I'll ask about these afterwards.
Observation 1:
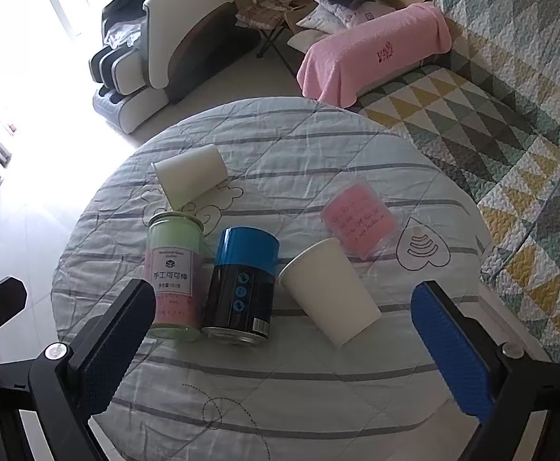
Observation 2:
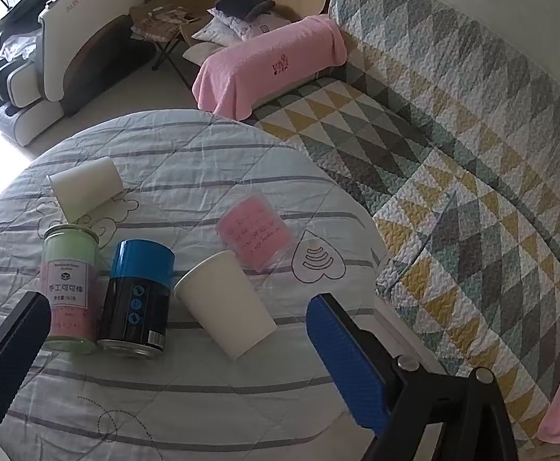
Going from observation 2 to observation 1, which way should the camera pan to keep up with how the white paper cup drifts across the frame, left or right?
Right
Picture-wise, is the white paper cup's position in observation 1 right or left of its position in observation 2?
Right
